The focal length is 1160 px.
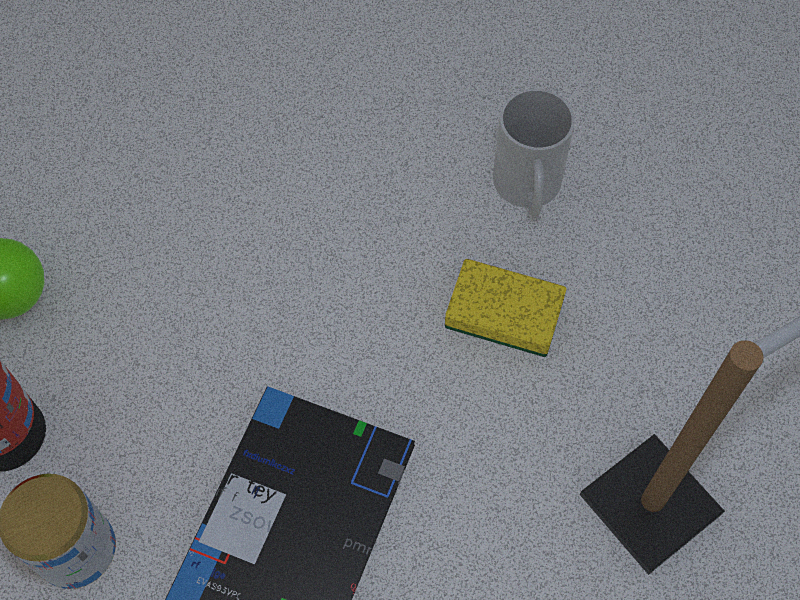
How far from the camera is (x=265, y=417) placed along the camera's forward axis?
43.18 inches

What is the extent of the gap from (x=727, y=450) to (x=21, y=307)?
687mm

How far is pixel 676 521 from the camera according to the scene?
1.045 meters

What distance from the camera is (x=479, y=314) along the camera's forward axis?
112.4 cm

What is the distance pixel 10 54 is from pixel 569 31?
630 millimetres

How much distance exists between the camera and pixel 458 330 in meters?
1.142

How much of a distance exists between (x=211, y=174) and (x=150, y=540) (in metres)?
0.394

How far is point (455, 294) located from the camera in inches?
44.63

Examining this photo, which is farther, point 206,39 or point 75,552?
point 206,39

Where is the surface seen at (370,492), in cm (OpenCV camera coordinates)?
(-2.7, 17.6, 106.3)

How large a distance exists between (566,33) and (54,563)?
0.786 metres

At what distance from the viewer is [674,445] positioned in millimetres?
921

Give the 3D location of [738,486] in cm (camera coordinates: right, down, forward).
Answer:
(31.3, 17.3, 107.5)

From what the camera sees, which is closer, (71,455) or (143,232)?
(71,455)

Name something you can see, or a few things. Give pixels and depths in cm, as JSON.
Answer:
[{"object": "mug", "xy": [528, 164], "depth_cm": 113.7}]

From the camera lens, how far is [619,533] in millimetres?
1042

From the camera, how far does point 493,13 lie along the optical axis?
1.324 meters

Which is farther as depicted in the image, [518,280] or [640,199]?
[640,199]
